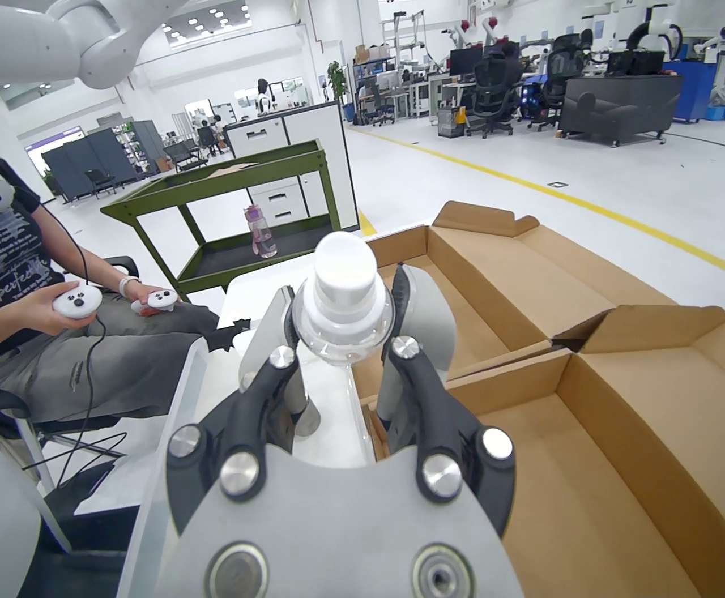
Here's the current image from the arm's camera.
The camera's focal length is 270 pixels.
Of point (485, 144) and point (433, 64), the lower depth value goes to point (485, 144).
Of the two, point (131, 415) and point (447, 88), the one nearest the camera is point (131, 415).
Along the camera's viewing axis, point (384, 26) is 4.8 meters out.
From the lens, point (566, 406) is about 0.3 meters away.
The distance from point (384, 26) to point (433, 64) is 1.3 meters.
